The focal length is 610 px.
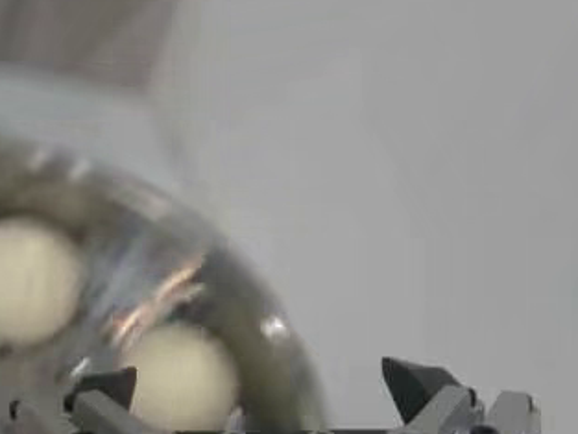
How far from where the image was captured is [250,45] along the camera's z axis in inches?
29.63

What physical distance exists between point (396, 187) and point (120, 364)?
13.03 inches

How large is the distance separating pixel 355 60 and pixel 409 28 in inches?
2.54

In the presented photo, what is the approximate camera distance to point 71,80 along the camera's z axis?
3.620 ft

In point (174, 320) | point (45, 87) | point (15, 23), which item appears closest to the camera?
point (174, 320)

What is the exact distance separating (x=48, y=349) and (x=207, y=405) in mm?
101

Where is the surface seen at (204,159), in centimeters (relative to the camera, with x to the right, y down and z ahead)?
(-11.3, -7.5, 79.9)

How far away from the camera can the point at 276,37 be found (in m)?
0.718

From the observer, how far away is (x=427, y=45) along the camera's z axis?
1.889ft

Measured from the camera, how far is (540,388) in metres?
0.480

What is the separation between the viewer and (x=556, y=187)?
485 millimetres

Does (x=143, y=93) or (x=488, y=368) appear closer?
(x=488, y=368)

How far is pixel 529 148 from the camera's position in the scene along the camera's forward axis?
1.648 ft

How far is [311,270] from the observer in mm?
652

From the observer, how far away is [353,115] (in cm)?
62.9

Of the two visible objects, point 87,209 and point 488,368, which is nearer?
point 87,209

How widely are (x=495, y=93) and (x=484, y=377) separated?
0.235 m

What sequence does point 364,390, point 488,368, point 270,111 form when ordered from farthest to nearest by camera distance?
point 270,111 → point 364,390 → point 488,368

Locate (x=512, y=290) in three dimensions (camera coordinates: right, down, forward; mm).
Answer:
(177, 59, 502)

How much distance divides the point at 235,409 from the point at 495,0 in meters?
0.399

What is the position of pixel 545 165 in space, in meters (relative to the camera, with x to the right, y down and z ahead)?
(0.198, -0.040, 0.492)

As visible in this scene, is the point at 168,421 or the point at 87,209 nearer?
the point at 168,421

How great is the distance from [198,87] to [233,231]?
215mm
